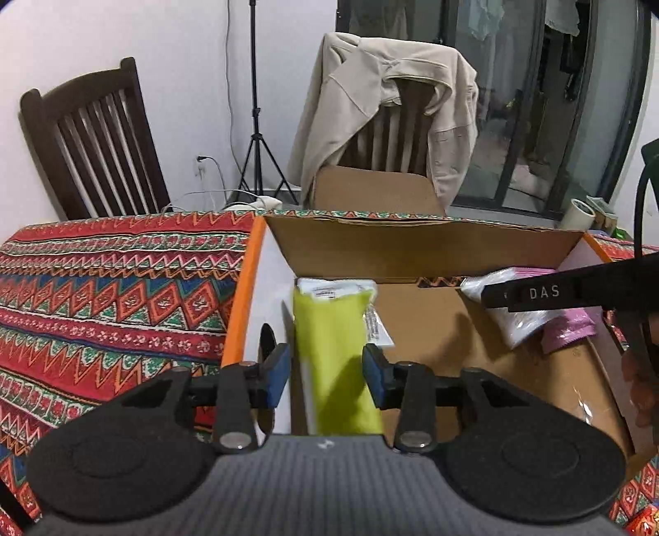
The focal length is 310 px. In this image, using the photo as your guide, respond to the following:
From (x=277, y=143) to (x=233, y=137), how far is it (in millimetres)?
228

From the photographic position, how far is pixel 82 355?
0.639 ft

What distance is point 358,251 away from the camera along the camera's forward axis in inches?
9.75

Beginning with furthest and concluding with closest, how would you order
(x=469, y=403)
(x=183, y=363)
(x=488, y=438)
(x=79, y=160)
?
(x=79, y=160), (x=183, y=363), (x=469, y=403), (x=488, y=438)

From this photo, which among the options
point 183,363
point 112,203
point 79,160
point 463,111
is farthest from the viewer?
point 463,111

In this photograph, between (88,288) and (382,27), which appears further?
(382,27)

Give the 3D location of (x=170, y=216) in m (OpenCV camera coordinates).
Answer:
(-0.195, -0.073, 0.343)

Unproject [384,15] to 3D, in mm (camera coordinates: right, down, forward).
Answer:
(301, -1378, 1176)

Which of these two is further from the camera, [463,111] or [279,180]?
[279,180]

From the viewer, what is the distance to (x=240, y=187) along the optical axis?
5.349ft

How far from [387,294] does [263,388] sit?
0.604ft

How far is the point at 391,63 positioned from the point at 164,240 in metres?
0.817

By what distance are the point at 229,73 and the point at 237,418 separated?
1.483 m

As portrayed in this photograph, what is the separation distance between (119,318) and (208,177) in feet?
3.889

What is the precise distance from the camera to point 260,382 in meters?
0.097

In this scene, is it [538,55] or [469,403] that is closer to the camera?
[469,403]

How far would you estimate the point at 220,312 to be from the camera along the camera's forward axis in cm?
24.2

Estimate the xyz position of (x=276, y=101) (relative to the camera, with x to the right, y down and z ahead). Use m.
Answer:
(-0.247, -0.837, 1.301)

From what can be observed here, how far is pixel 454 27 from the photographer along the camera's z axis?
1.121m

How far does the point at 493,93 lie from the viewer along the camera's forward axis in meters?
1.397

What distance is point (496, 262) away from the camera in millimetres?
261

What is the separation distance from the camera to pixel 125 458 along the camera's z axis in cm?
4.5

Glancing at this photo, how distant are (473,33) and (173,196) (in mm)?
1737
